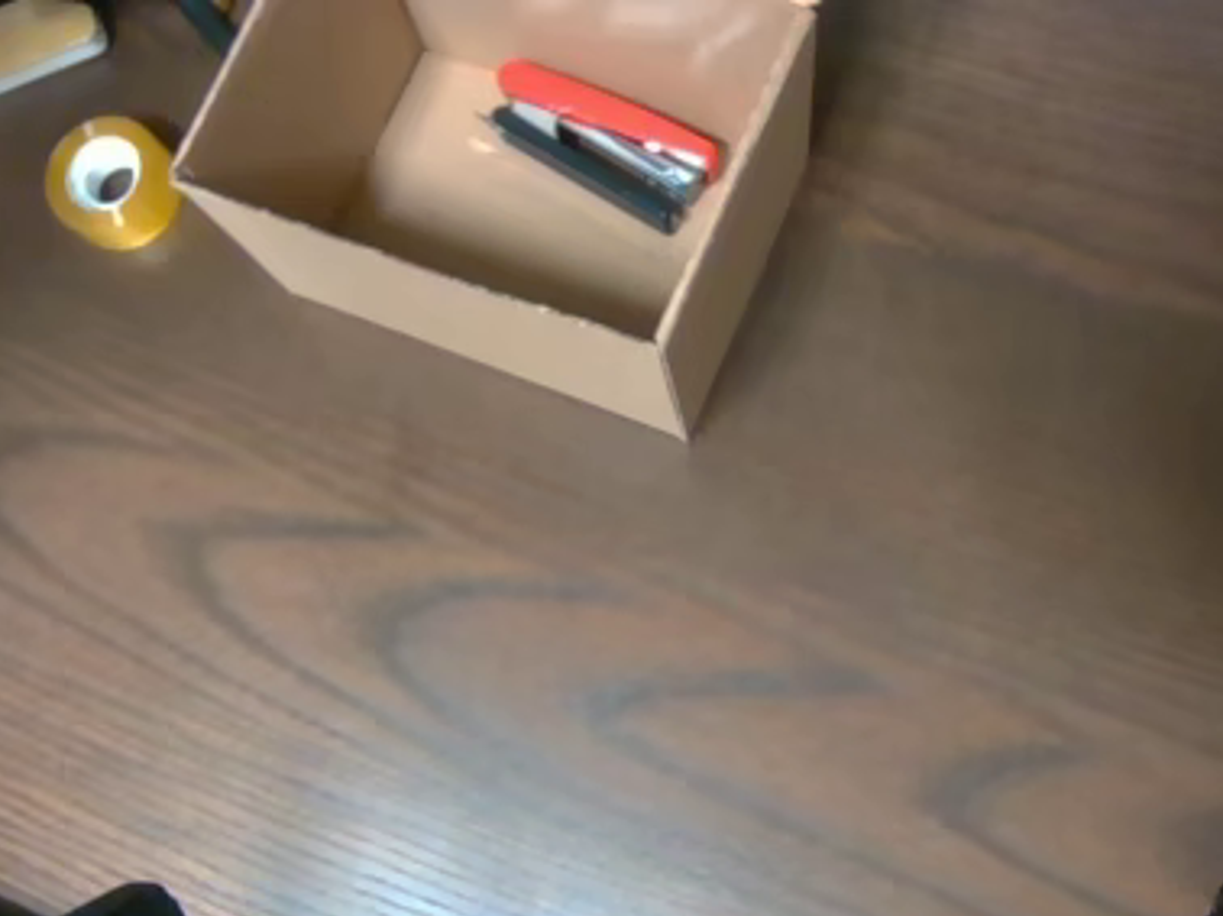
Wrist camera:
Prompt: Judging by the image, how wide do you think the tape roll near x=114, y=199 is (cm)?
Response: 5.8

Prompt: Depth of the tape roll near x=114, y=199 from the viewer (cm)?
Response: 47.5

